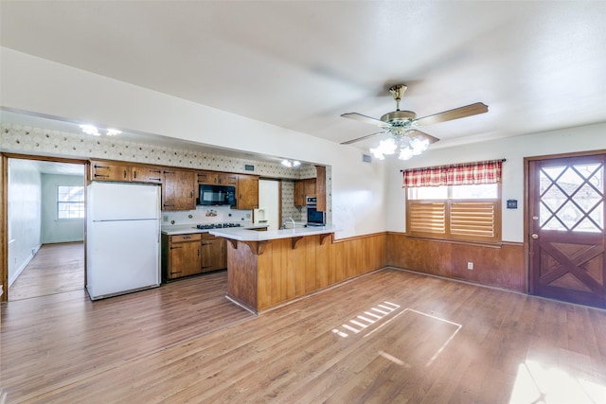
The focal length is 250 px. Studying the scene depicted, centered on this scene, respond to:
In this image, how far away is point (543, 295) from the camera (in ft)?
12.8

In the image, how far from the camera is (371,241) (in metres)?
5.28

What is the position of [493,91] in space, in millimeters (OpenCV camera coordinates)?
(1889, -1097, 2498)

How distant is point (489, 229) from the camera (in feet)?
14.4

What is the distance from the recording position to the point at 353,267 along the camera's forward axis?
15.8 ft

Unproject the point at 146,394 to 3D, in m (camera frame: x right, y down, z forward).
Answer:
(-1.18, 1.45, 1.91)

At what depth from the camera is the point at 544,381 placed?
205 cm

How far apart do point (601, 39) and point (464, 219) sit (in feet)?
11.1

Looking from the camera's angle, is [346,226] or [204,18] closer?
[204,18]

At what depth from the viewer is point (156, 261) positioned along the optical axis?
4277 mm

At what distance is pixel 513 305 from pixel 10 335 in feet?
20.3

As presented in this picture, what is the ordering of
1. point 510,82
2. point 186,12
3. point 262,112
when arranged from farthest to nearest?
1. point 262,112
2. point 510,82
3. point 186,12

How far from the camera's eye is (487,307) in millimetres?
3516

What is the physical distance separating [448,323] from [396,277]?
5.99 feet

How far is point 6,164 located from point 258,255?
151 inches

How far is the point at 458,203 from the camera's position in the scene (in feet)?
15.3

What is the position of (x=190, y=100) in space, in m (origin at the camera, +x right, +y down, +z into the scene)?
(-1.22, -1.10, 2.74)

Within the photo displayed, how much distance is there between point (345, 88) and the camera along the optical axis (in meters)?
2.42

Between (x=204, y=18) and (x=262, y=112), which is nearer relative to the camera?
(x=204, y=18)

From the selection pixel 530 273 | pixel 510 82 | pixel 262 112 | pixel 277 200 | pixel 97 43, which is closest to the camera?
pixel 97 43

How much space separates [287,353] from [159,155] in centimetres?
422

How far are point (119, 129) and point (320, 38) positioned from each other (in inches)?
77.8

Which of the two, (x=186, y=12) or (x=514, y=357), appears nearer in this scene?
(x=186, y=12)
